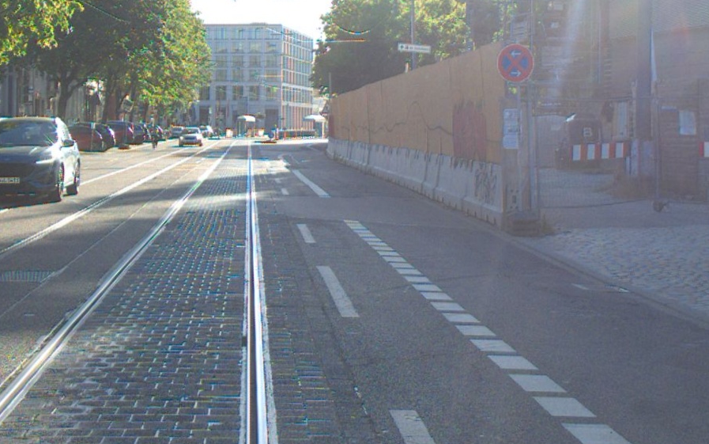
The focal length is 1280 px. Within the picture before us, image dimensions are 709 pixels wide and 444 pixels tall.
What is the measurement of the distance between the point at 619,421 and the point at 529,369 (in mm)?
1412

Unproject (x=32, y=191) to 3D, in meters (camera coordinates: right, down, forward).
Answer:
(-6.45, -0.58, 25.30)

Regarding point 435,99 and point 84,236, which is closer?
point 84,236

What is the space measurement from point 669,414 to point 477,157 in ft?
57.8

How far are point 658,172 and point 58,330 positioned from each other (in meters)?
16.3

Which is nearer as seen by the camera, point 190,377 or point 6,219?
point 190,377

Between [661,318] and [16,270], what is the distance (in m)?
6.40

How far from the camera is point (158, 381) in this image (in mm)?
7548

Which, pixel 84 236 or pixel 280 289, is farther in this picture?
pixel 84 236

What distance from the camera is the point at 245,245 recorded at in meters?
16.6

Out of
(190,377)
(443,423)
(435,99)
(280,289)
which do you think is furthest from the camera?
(435,99)

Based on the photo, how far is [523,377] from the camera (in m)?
8.08

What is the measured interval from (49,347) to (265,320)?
1939 mm

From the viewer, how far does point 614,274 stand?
15454mm

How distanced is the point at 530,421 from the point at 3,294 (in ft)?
19.5

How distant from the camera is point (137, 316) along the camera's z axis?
33.3 ft

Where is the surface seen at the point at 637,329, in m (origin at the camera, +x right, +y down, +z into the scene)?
(2.29, 0.82, 10.56)

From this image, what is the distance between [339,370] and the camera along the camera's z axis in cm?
806

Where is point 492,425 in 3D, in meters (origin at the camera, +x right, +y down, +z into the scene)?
(0.71, 1.00, 6.76)

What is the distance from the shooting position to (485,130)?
77.8 feet

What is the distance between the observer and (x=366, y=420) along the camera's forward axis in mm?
6761

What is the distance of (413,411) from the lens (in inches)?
274

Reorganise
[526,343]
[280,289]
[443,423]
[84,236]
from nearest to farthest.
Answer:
[443,423]
[526,343]
[280,289]
[84,236]
